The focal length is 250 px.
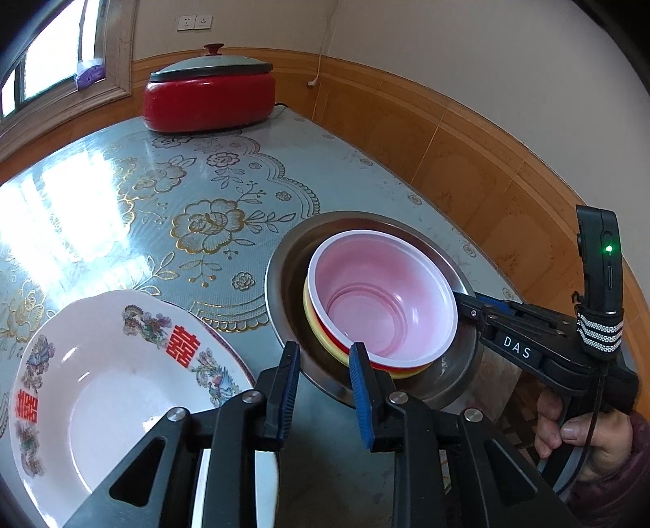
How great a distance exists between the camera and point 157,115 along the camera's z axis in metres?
0.34

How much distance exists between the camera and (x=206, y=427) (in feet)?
0.21

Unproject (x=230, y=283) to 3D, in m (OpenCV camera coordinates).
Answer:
(-0.085, 0.000, 0.218)

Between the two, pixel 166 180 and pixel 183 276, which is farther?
pixel 166 180

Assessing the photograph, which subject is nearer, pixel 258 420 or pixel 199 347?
pixel 258 420

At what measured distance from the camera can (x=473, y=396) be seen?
200 mm

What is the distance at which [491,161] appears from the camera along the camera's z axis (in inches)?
29.82

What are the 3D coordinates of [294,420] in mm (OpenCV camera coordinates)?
(-21, 101, 162)

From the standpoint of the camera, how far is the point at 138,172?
0.29 metres

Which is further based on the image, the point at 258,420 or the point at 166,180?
the point at 166,180

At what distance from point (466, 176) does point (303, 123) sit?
2.500 ft

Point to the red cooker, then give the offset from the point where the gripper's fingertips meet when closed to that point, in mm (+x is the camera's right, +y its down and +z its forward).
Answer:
(209, 101), offset (-220, -387, 220)

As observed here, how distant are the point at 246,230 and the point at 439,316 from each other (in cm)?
21.2

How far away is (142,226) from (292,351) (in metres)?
0.25

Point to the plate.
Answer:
(101, 385)

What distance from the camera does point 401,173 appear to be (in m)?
1.15

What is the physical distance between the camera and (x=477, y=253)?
34.9cm

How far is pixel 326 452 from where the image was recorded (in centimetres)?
15.1

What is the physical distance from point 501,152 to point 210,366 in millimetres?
1122
